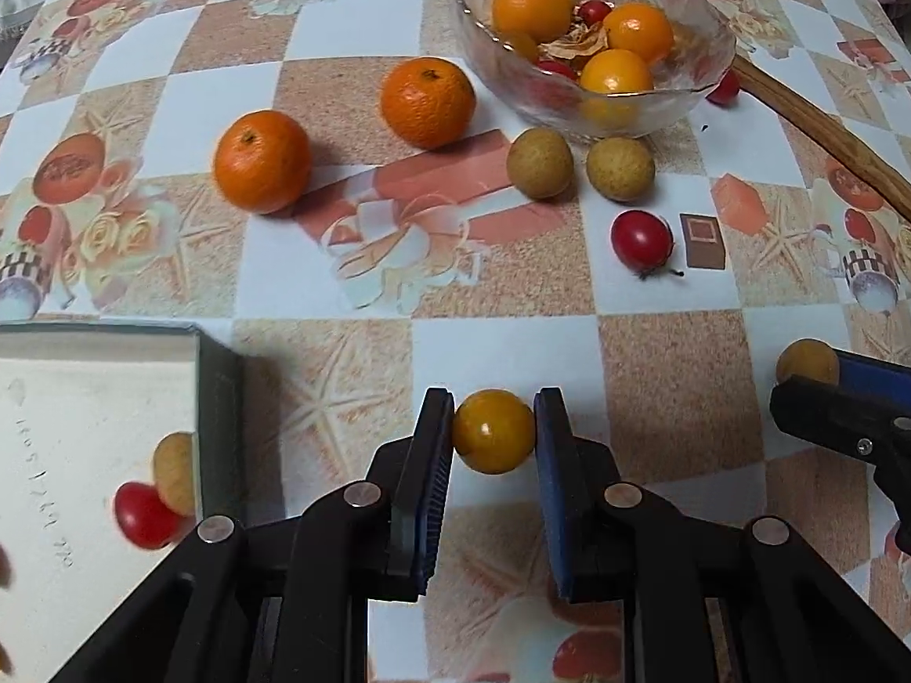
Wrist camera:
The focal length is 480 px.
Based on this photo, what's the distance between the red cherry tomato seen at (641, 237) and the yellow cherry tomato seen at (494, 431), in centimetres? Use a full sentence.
The distance separating the red cherry tomato seen at (641, 237) and the yellow cherry tomato seen at (494, 431) is roughly 9.2 cm.

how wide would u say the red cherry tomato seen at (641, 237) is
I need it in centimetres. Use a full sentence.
The real-world width of the red cherry tomato seen at (641, 237) is close to 2.5 cm.

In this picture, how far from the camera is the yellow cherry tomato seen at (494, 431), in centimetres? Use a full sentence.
The yellow cherry tomato seen at (494, 431) is at a depth of 11.2 cm.

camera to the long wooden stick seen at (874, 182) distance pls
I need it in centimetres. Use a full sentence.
The long wooden stick seen at (874, 182) is at a depth of 22.0 cm.

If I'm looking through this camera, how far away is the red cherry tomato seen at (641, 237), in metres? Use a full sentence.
Looking through the camera, the red cherry tomato seen at (641, 237) is about 0.167 m away.

